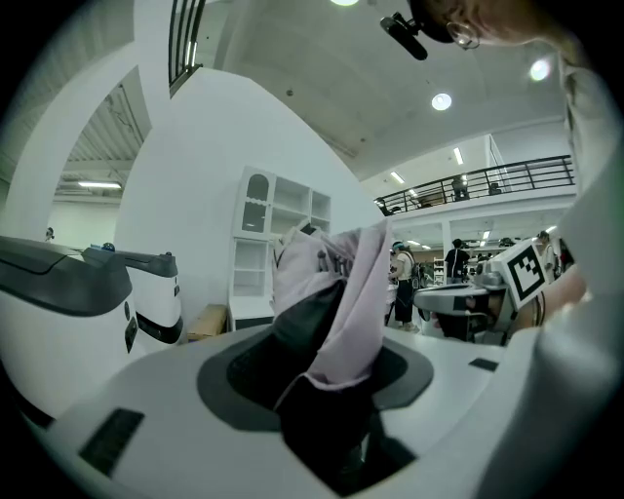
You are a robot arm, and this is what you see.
Prompt: What's the front-to-back distance from the point at <391, 355> to the point at <287, 121>, relative to the camera, in feet? No need to be exact. Leave out the unit.
Response: 5

Prompt: The point at <307, 174> is how far from the camera, in feet? No need to be exact. Leave out the unit.
Response: 6

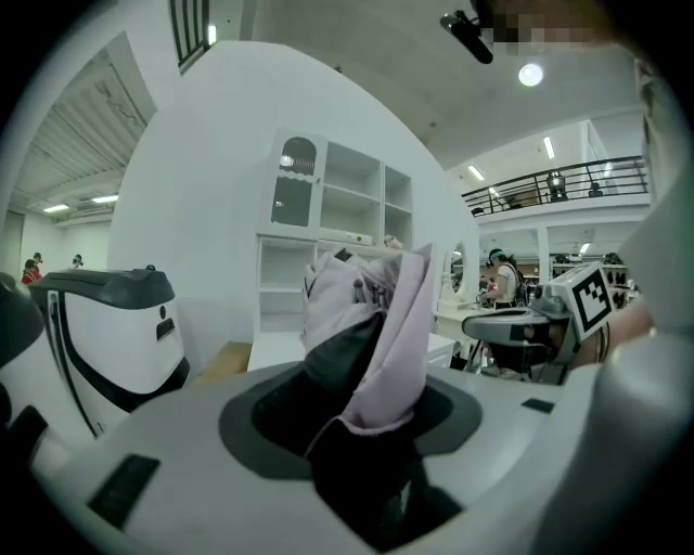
Prompt: What's the front-to-back distance from the point at <434, 184> to the point at <480, 211>, relative to the camera, in feet? No need to be exact. Leave out the unit.
Response: 6

Prompt: The point at <222, 265> is how far from the camera, in feet? No need to be exact. Leave out the unit.
Response: 3

